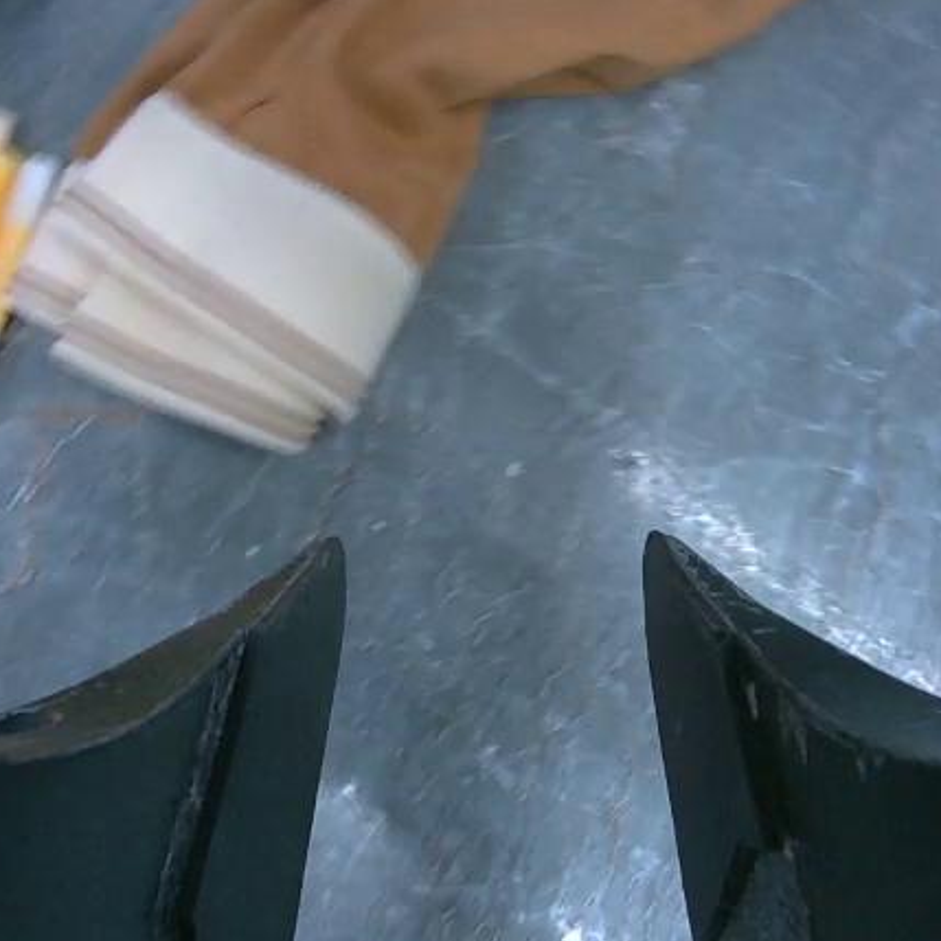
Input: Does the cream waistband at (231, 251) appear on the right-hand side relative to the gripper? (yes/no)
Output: no
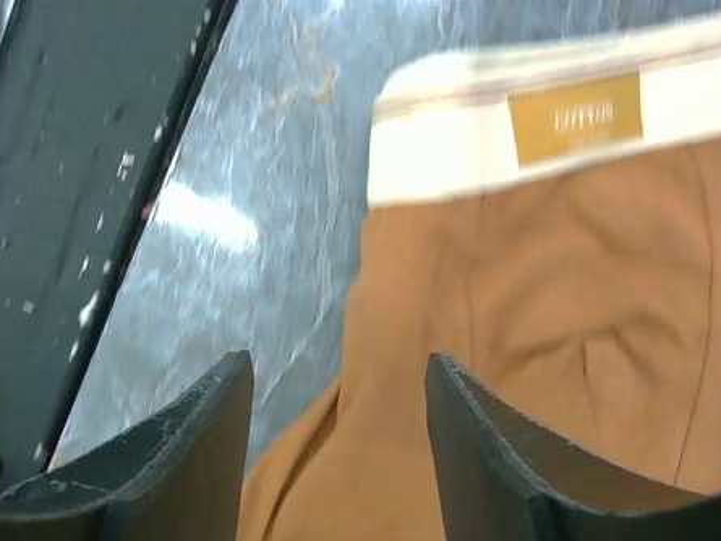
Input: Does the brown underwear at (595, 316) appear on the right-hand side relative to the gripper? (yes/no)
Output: yes
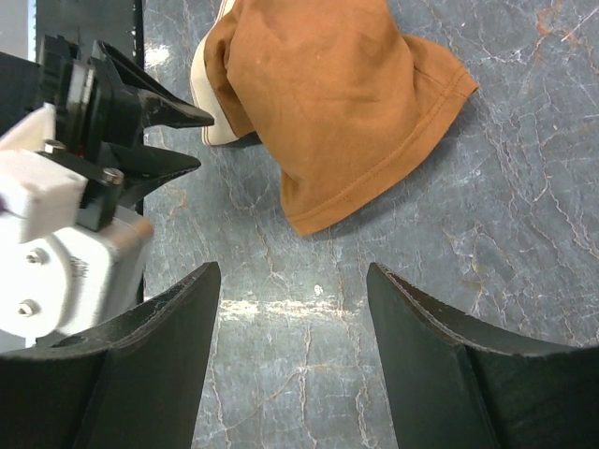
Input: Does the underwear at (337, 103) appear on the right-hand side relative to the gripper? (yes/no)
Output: yes
